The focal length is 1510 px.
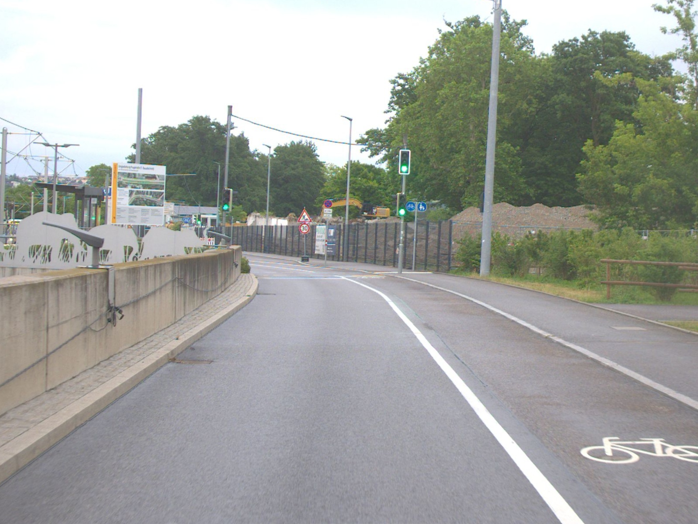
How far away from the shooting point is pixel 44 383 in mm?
12355

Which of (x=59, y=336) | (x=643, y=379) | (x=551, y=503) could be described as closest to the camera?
(x=551, y=503)

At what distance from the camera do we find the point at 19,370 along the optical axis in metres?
11.5

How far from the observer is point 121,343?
54.4 feet

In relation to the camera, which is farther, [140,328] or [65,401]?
[140,328]

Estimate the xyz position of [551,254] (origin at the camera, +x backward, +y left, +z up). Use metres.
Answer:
(-50.17, -6.76, 0.25)

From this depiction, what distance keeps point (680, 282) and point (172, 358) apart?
62.8 feet

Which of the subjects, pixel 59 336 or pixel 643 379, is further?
pixel 643 379

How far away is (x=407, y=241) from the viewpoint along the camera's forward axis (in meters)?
71.5

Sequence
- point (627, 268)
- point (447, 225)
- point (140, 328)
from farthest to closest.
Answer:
point (447, 225) → point (627, 268) → point (140, 328)

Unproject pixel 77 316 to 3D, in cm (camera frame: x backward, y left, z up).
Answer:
(-1378, 248, -49)

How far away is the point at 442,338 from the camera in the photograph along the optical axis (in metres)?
21.8

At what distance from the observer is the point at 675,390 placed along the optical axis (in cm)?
1467

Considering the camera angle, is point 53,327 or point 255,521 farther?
point 53,327

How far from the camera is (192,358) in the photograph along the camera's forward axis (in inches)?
711

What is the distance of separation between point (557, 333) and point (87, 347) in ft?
32.6

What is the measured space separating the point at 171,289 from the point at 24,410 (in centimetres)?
945

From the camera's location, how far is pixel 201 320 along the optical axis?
923 inches

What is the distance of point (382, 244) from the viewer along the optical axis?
78.0 metres

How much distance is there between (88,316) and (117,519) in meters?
6.52

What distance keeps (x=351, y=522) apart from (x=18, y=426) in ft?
11.4

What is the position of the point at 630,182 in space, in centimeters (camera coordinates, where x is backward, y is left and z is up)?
(-5704, -1068, 298)

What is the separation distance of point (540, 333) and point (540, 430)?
36.6 ft
